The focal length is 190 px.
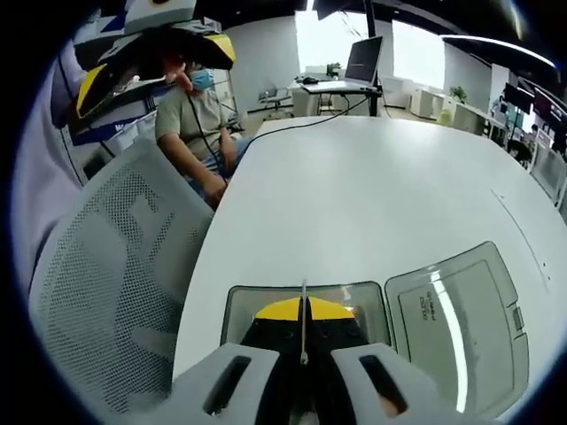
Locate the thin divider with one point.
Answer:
(303, 323)

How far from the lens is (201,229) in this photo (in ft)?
0.829

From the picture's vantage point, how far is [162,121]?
0.606 metres

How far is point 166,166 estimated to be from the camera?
21.2cm

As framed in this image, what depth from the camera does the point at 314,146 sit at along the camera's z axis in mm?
410

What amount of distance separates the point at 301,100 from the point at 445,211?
236.6 cm

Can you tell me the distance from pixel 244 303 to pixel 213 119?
1.067 meters

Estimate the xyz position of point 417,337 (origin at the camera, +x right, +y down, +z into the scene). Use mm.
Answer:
(84, 86, 90)

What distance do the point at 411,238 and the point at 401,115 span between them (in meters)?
4.492

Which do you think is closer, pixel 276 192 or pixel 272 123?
pixel 276 192

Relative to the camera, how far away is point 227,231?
24.1 cm

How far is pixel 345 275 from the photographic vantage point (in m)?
0.181

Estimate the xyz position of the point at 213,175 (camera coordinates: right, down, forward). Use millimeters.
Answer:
(-348, -164, 702)

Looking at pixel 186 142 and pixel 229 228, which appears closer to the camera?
pixel 229 228

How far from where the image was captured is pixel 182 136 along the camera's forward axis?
74.7 centimetres

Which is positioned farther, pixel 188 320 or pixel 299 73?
pixel 299 73

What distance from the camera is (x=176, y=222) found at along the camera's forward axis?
21.9 cm

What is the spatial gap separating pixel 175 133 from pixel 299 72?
390.0cm
